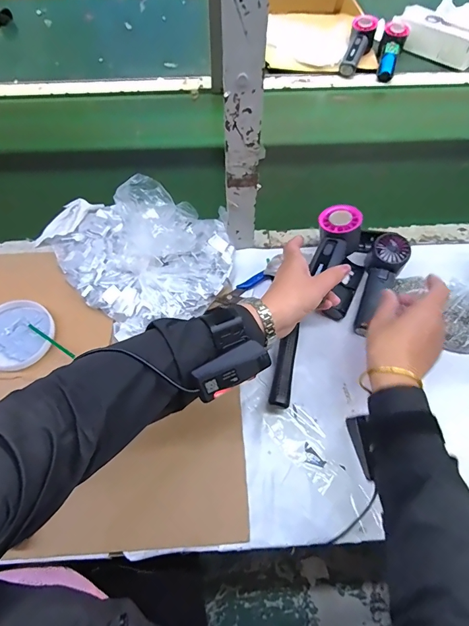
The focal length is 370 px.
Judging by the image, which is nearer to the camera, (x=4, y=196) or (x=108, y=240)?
(x=108, y=240)

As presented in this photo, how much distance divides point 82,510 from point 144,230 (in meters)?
0.35

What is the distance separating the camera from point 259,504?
43.3cm

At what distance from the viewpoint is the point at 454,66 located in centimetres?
85.9

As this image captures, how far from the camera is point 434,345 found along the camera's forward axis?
407mm

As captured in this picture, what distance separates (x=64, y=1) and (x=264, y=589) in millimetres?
1644

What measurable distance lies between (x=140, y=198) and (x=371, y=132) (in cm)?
54.6

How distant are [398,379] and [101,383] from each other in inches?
11.01

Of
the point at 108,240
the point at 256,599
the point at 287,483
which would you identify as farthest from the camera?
the point at 256,599

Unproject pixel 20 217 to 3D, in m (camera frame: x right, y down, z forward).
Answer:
(-0.437, -0.195, 0.761)

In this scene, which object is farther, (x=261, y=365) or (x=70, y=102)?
(x=70, y=102)

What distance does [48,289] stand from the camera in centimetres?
56.8

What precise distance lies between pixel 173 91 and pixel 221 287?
1.758 ft

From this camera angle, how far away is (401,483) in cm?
32.2

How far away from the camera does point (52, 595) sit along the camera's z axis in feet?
0.79

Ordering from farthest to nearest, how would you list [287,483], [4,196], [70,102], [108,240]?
[70,102] > [4,196] > [108,240] > [287,483]

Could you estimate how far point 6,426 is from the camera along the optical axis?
0.25 meters

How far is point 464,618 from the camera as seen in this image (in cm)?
25.0

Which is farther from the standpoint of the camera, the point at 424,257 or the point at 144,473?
the point at 424,257

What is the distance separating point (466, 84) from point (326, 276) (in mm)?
728

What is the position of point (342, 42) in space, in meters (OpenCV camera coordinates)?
(0.253, -0.632, 0.872)

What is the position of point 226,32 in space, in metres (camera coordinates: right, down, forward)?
(-0.007, -0.249, 0.332)

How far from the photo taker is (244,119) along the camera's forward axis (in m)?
0.41
